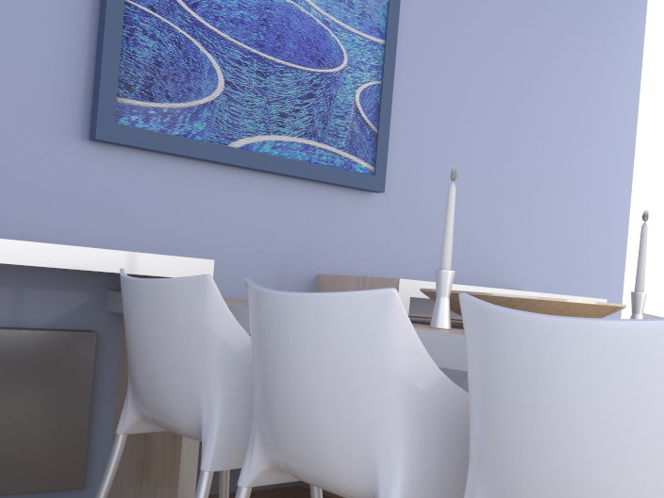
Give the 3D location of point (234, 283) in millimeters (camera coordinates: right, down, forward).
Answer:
(-358, 127, 3054)

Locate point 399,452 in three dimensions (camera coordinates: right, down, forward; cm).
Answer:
(11, 34, 138)

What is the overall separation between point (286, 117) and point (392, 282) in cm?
73

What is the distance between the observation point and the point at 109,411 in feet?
9.01

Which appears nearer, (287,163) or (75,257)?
(75,257)

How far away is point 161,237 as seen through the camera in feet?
9.40

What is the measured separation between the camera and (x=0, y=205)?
2515mm

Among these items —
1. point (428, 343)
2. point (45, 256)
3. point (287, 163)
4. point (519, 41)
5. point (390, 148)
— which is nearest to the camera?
point (428, 343)

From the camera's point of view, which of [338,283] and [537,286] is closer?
[338,283]

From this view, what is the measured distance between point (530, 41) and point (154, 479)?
279 centimetres

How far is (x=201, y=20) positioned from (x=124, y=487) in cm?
158

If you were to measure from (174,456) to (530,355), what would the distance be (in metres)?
1.60

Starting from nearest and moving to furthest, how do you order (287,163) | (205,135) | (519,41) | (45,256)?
(45,256)
(205,135)
(287,163)
(519,41)

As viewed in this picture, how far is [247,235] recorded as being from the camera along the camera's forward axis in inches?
122

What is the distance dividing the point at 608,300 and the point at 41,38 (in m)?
3.27

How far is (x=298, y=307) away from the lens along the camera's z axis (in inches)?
57.3

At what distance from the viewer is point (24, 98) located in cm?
256

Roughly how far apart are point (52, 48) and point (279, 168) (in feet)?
2.92

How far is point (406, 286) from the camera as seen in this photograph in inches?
117

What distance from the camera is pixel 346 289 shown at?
3.16 meters

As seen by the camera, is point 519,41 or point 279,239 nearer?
point 279,239

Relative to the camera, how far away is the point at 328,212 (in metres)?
3.33

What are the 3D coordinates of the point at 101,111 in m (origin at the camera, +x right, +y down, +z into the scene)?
(-0.73, -0.43, 2.64)
